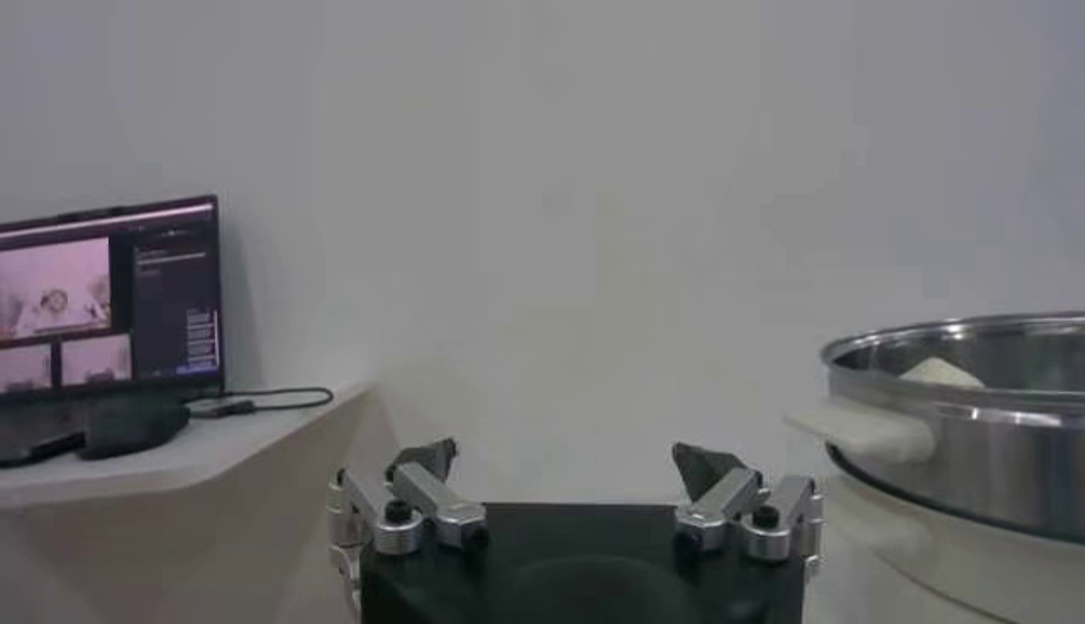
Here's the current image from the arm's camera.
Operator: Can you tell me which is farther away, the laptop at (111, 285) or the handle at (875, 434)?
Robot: The laptop
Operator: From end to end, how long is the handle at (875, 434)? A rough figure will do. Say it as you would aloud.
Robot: Eighty-three millimetres
